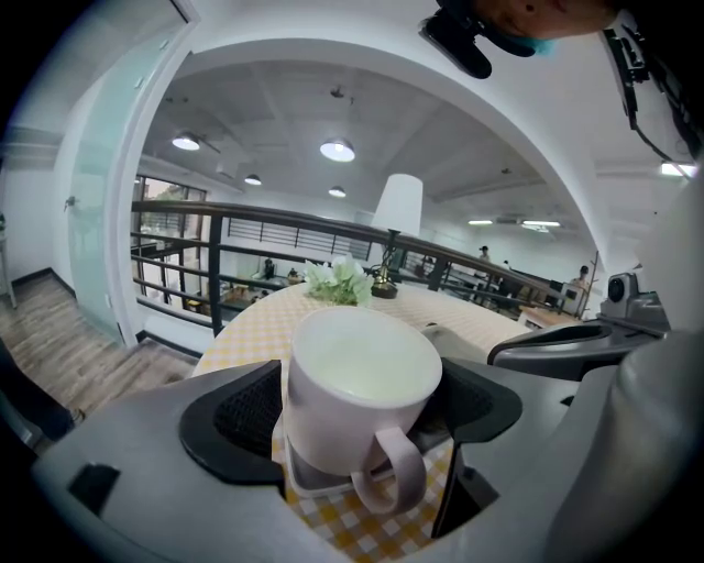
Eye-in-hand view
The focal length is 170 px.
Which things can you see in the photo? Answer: There is a mug, a checked tablecloth, a lamp, some flowers or leaves, a railing, a glass door, ceiling lights and some people.
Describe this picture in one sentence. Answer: A gripper is around a light-coloured mug on a table with a checked cloth, beside a dark railing that overlooks a large indoor space.
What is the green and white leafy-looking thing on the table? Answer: It looks like a bunch of flowers or leaves.
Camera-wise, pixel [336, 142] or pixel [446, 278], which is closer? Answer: pixel [336, 142]
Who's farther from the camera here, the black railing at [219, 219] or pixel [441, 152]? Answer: pixel [441, 152]
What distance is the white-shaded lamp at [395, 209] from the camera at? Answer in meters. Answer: approx. 0.4 meters
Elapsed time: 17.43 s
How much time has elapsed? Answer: The elapsed time is 17.43 s.
